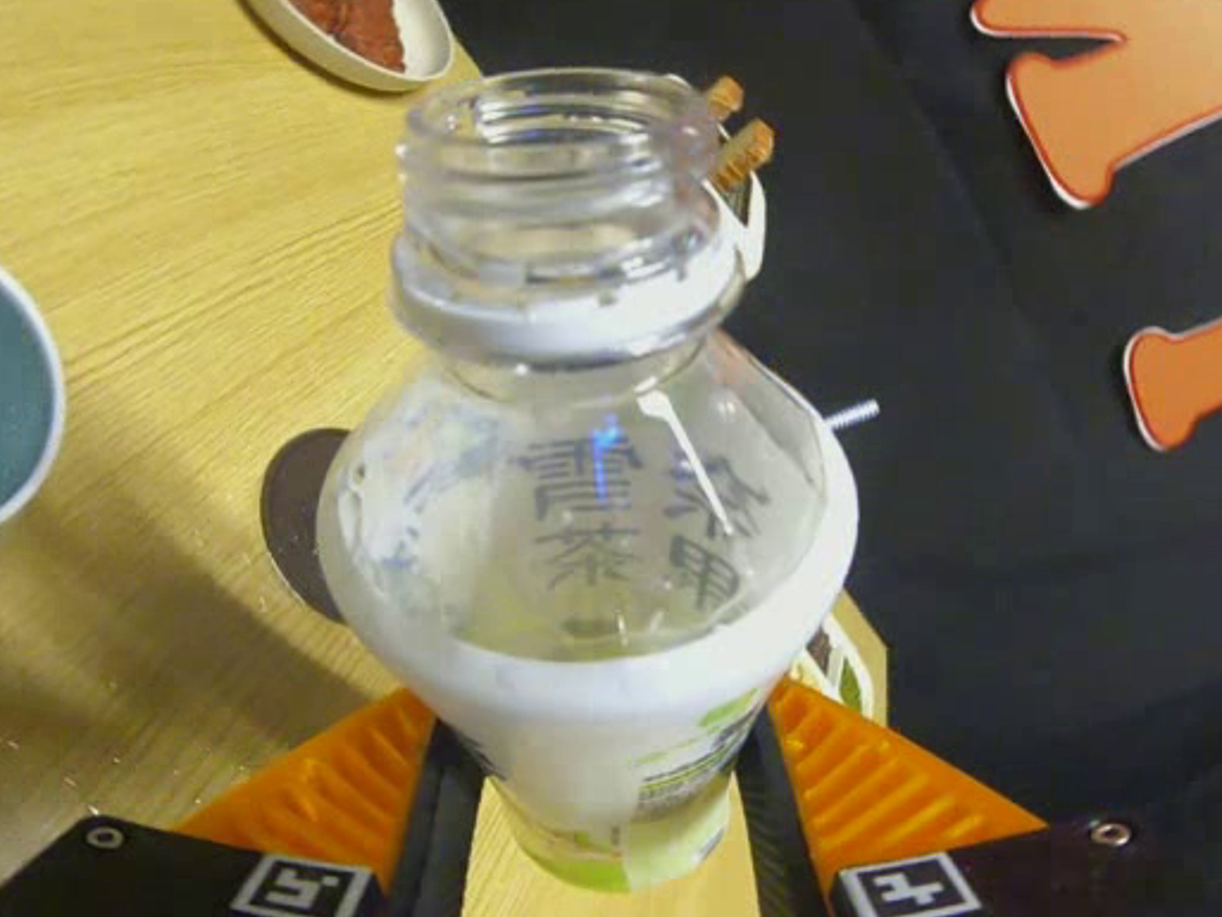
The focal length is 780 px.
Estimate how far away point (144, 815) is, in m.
0.155
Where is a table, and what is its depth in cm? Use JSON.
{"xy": [22, 65], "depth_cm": 25.1}
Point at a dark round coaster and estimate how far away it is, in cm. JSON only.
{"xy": [298, 518], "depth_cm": 27.6}
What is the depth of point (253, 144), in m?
0.367
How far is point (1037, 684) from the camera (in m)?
0.772
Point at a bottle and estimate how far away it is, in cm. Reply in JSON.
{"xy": [594, 518], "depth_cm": 7.7}
